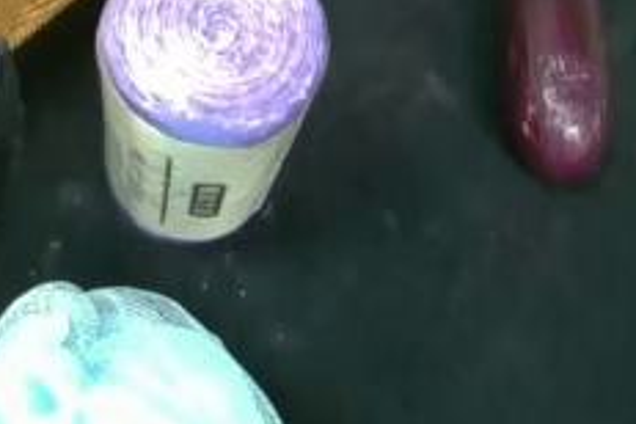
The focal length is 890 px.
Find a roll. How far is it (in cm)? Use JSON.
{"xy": [216, 28], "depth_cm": 24.0}
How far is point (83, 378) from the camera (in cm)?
22.9
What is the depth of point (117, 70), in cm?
23.7
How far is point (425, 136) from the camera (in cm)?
36.3
